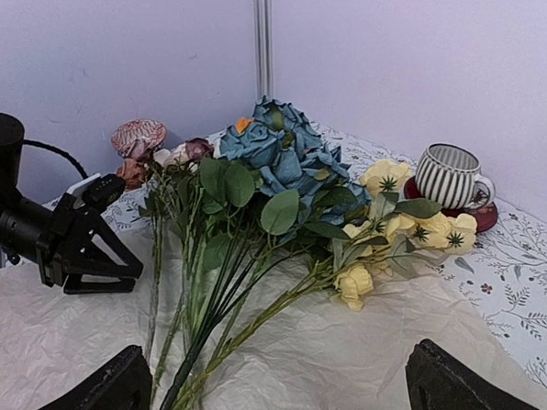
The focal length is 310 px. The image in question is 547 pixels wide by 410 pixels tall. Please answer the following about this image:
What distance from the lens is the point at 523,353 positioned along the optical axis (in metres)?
0.228

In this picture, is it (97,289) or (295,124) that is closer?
(97,289)

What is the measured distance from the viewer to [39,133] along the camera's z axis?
0.480 meters

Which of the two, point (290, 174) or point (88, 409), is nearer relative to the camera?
point (88, 409)

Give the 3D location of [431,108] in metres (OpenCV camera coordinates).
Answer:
(0.285, -0.173, 0.495)

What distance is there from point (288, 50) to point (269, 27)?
86 millimetres

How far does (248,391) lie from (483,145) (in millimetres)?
508

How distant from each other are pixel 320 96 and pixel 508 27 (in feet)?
1.433

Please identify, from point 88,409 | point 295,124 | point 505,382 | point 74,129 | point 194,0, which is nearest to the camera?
point 88,409

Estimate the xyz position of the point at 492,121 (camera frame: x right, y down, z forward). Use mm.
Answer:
(361, -138, 416)

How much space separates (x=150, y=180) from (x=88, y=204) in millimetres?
163

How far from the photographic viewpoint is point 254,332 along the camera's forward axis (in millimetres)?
282

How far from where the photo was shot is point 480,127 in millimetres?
437

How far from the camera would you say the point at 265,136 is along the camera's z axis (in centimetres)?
32.3

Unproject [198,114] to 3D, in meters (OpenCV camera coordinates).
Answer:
(-0.178, -0.217, 0.711)

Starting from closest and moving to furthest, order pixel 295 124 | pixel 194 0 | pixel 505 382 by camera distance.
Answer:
1. pixel 505 382
2. pixel 295 124
3. pixel 194 0

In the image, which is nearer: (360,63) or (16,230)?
(16,230)

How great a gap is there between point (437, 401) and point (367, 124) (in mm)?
610

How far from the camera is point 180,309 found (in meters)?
0.302

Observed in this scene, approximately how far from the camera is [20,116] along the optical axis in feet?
1.439

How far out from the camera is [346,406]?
0.696ft

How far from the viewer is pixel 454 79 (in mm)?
437

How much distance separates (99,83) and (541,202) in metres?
0.841
